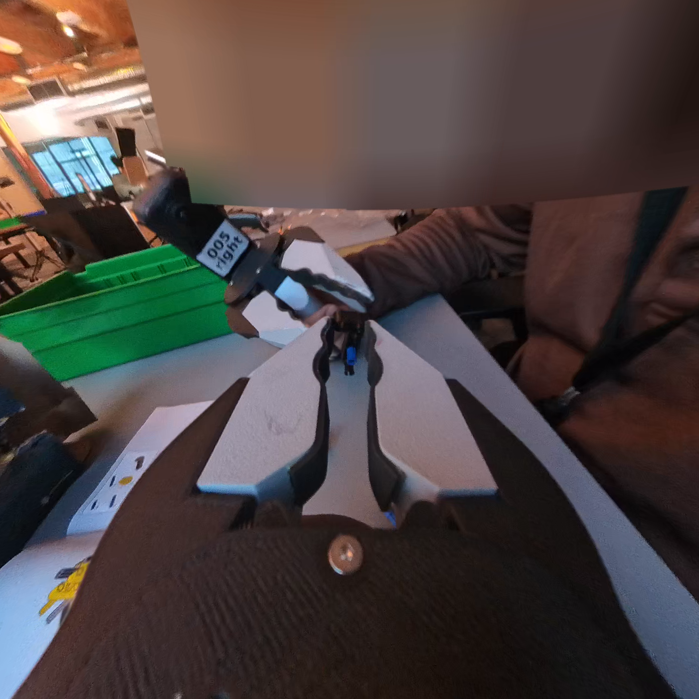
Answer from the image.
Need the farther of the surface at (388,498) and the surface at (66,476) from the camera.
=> The surface at (66,476)
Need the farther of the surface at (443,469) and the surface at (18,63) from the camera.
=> The surface at (18,63)
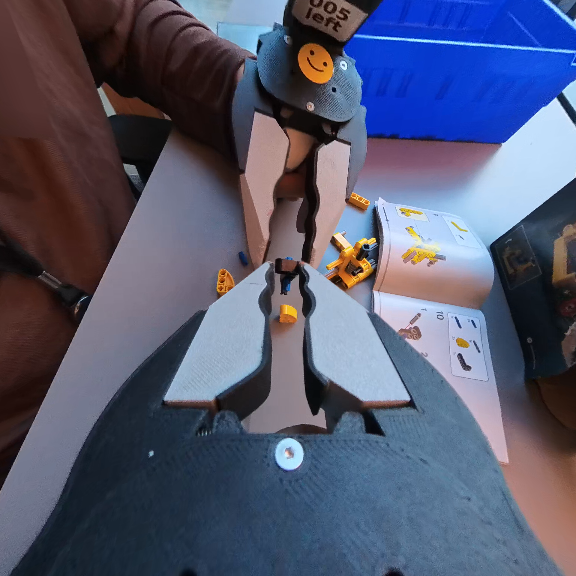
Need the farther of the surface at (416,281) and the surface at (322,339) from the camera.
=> The surface at (416,281)
